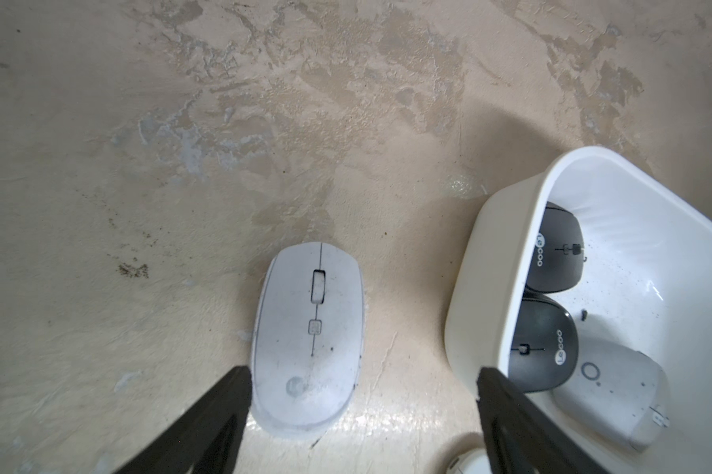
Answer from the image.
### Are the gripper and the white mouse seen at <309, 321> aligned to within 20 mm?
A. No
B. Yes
A.

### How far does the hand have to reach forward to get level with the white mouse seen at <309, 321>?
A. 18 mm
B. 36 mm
B.

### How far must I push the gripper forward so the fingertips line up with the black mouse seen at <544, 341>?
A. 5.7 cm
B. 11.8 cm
A.

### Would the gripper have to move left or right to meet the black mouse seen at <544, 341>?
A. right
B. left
A.

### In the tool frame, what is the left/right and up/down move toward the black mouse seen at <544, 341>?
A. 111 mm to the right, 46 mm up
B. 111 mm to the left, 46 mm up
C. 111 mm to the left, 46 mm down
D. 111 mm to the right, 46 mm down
D.

